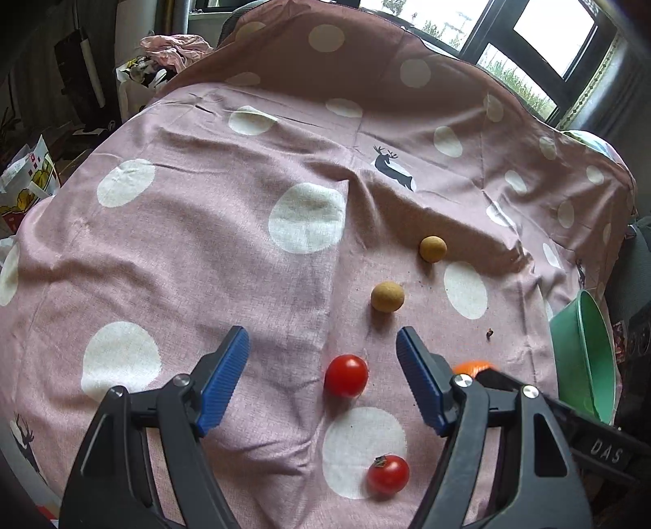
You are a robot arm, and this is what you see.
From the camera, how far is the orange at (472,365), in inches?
The camera is 7.0 in from the orange at (472,365).

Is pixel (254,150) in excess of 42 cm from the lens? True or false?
False.

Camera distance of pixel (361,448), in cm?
It's about 13.4 cm away.

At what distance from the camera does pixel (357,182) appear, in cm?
Roughly 21.8 cm from the viewpoint.

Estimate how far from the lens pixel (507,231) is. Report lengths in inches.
10.9 in from the camera.

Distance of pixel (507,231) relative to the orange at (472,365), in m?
The distance is about 0.208 m.

